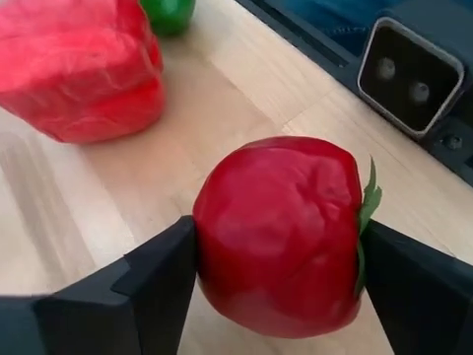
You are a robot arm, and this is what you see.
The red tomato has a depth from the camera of nine centimetres.
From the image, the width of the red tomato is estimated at five centimetres.
